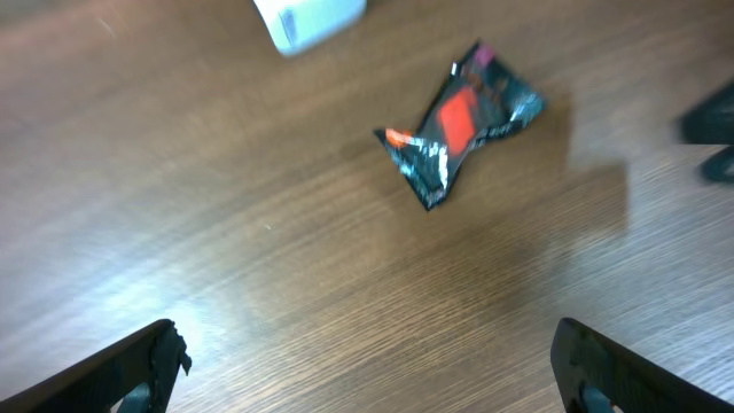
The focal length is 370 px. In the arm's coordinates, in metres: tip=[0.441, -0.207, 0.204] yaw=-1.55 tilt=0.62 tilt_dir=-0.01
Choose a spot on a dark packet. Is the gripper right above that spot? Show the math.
Dark packet: at (485, 107)
Where the gripper would land: (361, 292)
Error right in the picture ≈ 0.103 m
Error up in the picture ≈ 0.154 m
Picture right, in the arm's axes = (cos(yaw), sin(yaw)) = (cos(-1.55), sin(-1.55)) = (0.021, -1.000)
Picture up, in the arm's axes = (-sin(yaw), cos(yaw)) = (1.000, 0.021)
Move = error right · picture right + error up · picture up = 0.103 · (0.021, -1.000) + 0.154 · (1.000, 0.021) = (0.156, -0.100) m
New position = tip + move = (0.441, -0.207) + (0.156, -0.100) = (0.597, -0.307) m
Distance to move = √(0.156² + (-0.100)²) = 0.185 m
Lined up (within 0.02 m)? 0.185 ≥ 0.02, so no
